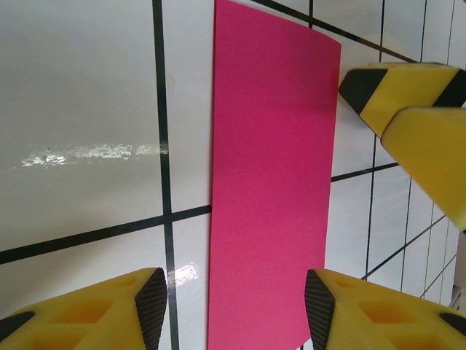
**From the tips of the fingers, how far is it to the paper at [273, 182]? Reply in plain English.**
Close to 3.1 inches.

